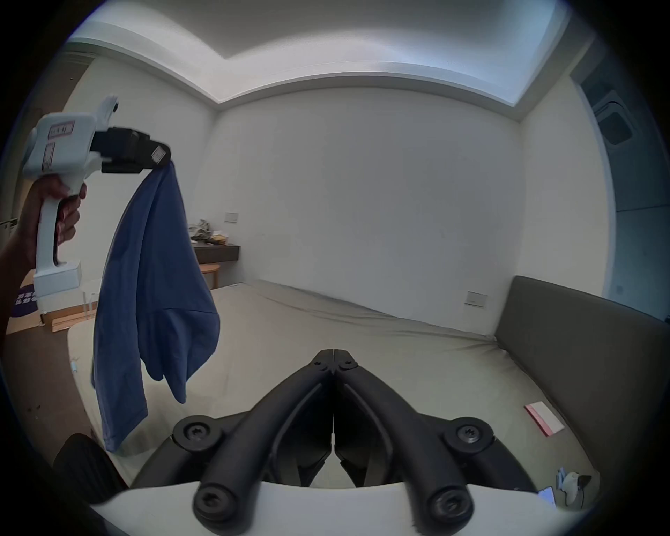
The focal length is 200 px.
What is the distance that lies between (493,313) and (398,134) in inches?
60.50

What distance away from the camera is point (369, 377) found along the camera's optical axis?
0.261 ft

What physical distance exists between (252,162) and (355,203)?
1.098m

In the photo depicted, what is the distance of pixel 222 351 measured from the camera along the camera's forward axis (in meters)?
0.615

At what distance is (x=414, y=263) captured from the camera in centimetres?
130.9

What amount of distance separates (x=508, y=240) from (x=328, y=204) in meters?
1.404

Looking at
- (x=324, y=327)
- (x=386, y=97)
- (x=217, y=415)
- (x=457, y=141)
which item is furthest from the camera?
(x=386, y=97)

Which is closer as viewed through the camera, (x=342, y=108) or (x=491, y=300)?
(x=491, y=300)

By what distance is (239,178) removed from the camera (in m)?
1.648

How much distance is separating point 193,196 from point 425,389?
2.712 meters

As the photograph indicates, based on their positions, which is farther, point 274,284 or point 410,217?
point 274,284

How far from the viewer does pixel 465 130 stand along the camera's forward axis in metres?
1.073

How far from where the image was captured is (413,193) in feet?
4.140

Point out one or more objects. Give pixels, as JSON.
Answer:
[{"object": "pink-and-white card", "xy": [543, 422]}, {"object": "grey headboard", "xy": [580, 348]}]

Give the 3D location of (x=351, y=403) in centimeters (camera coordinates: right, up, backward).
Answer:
(0.7, -5.8, -7.2)

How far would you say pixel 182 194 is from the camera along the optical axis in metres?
1.705

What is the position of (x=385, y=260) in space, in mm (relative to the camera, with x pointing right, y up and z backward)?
(353, 59, -1362)

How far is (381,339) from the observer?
3.244 ft
